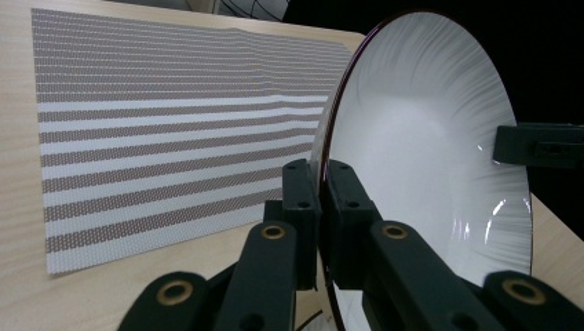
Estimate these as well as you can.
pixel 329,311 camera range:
3.3 inches
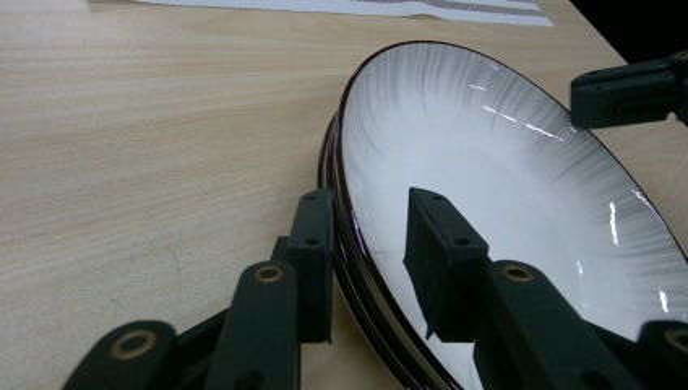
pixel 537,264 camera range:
7.3 inches
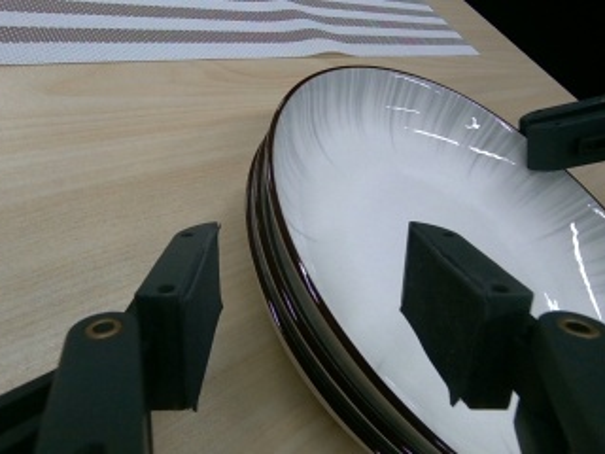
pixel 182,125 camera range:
7.3 inches
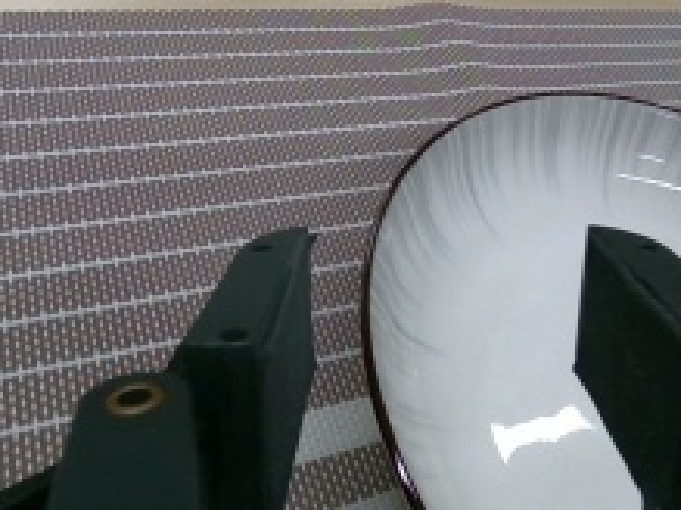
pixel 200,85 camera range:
8.7 inches
